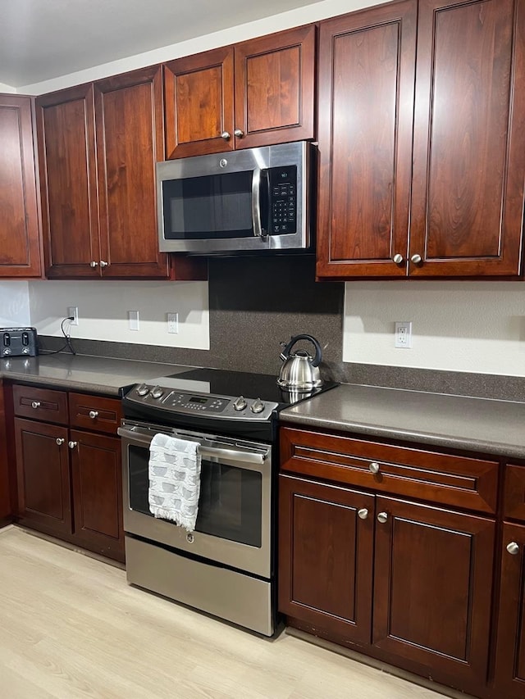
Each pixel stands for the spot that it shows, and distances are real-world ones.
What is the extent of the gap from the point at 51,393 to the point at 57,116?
1.51 m

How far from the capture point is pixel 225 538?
217cm

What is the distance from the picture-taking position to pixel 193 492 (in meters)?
2.15

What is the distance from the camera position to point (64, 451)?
2725 mm

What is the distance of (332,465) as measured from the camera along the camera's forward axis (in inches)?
76.2

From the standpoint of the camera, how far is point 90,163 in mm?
2848

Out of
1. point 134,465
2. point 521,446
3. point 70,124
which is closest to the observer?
point 521,446

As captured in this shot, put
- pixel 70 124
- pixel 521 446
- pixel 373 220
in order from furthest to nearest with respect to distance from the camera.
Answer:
pixel 70 124, pixel 373 220, pixel 521 446

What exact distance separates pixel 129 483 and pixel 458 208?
70.2 inches

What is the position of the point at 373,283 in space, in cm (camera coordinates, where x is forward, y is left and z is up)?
(240, -49, 29)

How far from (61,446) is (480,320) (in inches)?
81.0

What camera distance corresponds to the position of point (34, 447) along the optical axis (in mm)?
2855

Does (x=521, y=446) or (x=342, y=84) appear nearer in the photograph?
(x=521, y=446)

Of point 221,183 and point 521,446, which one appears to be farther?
point 221,183

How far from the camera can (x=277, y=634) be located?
218 centimetres

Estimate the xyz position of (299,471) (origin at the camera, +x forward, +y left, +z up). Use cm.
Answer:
(201, -14, -45)

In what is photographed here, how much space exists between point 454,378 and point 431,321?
0.26m

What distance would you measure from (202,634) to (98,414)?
1.07 meters

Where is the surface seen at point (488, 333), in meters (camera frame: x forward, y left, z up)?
(2.16, -0.90, 0.07)

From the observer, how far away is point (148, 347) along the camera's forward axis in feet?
10.5

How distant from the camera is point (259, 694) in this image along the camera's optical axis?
187 cm

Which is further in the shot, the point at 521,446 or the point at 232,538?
the point at 232,538

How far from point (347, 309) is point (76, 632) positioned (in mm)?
1785
